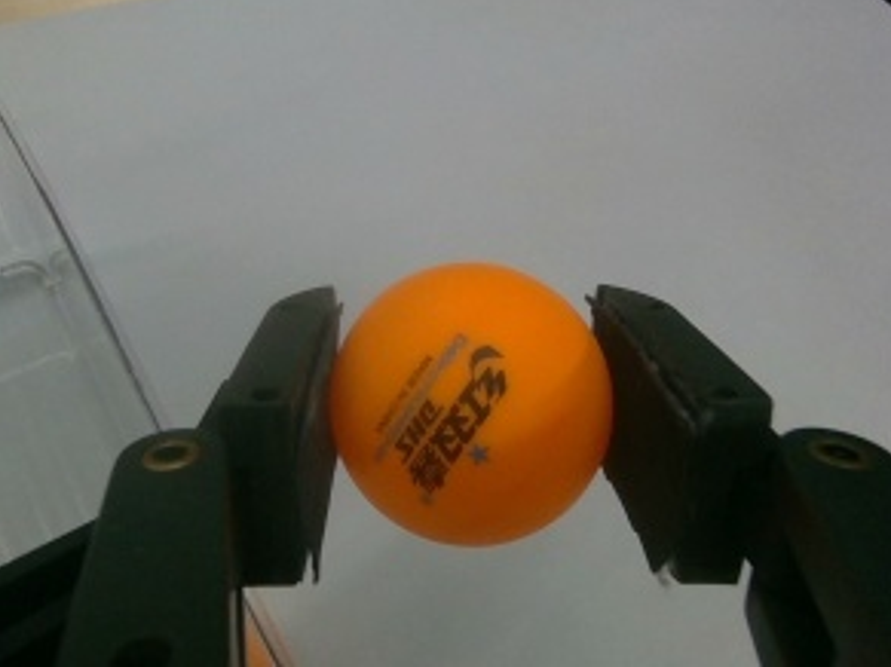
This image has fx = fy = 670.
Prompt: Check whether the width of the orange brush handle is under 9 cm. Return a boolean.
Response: I can't answer that: there isn't an orange brush handle in the photo.

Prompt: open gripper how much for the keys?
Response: No keys in view, so I can't say.

